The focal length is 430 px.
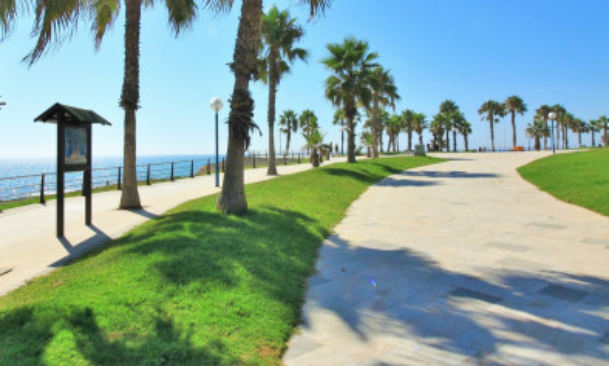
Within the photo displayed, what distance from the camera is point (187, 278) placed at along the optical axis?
4.64 meters

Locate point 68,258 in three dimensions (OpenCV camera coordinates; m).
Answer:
(-3.70, 1.18, 6.52)

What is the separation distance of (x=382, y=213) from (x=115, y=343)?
26.4ft

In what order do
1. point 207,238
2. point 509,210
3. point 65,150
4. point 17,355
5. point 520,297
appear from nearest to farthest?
point 17,355
point 520,297
point 207,238
point 65,150
point 509,210

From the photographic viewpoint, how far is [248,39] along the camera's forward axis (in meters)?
8.20

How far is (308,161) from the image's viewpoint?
3941 centimetres

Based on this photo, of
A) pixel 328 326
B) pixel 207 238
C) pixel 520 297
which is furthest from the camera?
pixel 207 238

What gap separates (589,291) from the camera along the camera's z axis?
513cm

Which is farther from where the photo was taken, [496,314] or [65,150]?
[65,150]

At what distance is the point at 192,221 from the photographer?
25.5 ft

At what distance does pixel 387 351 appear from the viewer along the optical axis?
3.55 metres

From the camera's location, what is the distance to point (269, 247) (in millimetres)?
6285

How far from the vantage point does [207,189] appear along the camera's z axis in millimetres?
15521

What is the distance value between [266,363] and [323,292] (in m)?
1.85

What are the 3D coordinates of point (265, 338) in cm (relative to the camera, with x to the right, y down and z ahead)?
(-34, 126, 361)

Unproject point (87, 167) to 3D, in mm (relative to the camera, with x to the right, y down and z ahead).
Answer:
(-4738, -338, 8924)

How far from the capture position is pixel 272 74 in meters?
21.6

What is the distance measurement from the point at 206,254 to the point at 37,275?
240cm

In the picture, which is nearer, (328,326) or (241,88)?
(328,326)

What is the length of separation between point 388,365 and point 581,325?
1999 millimetres

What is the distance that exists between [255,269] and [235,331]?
160 centimetres

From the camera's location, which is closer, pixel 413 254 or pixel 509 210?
pixel 413 254

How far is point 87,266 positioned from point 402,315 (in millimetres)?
3995
